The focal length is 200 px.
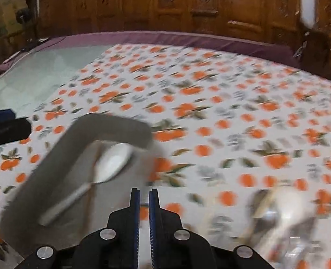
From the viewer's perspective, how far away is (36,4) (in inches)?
53.60

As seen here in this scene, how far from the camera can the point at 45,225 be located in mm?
198

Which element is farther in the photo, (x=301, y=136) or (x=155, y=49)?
(x=155, y=49)

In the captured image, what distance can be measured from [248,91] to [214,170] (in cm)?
23.1

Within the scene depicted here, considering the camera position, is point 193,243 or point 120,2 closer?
point 193,243

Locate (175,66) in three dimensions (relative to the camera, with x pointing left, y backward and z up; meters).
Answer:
(-0.029, -0.498, 0.177)

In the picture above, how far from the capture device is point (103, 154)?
0.874ft

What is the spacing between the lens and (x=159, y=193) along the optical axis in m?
0.24

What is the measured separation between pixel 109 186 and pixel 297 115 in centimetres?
37.0

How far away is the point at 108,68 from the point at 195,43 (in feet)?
1.98

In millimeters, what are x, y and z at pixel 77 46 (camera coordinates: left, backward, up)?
(543, -1101, 571)

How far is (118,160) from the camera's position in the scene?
252 mm

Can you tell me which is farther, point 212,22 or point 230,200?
point 212,22

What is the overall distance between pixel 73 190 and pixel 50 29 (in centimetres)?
184.0

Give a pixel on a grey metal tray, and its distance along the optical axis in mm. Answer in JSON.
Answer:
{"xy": [54, 173], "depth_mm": 234}

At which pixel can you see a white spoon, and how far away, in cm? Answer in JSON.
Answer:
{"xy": [109, 162], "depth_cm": 25.4}

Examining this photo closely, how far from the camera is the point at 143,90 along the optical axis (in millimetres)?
412

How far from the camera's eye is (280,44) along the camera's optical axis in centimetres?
95.1

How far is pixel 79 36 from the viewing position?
1.28 m
